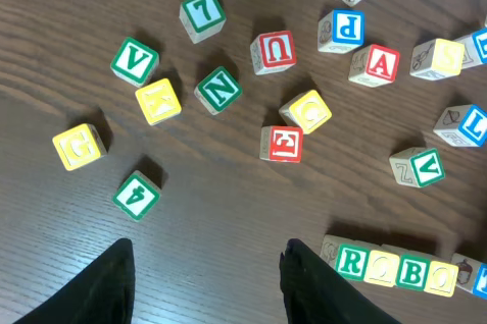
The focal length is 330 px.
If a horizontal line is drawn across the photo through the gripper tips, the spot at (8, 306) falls below it.
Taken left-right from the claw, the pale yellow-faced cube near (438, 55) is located 21.7 cm to the right.
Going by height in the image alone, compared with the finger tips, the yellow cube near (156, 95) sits higher.
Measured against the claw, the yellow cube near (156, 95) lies left.
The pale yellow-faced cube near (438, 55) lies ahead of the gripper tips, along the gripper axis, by 24.0 cm.
